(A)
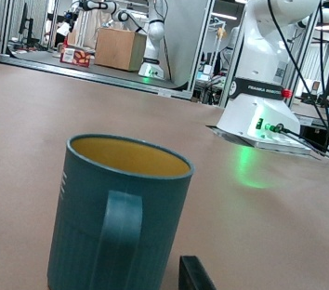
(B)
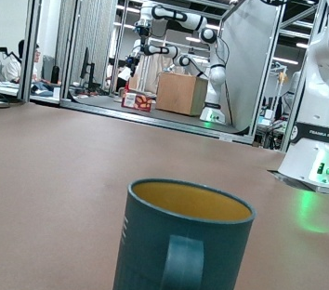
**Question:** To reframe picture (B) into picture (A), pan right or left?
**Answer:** right

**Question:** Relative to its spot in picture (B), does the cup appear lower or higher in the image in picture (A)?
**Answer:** higher

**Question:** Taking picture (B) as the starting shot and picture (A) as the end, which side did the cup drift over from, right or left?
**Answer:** right

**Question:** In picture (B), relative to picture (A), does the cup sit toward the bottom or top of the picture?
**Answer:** bottom

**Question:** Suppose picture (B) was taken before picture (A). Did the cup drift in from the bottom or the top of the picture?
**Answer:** the bottom

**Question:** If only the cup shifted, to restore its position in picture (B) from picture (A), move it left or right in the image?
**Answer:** right

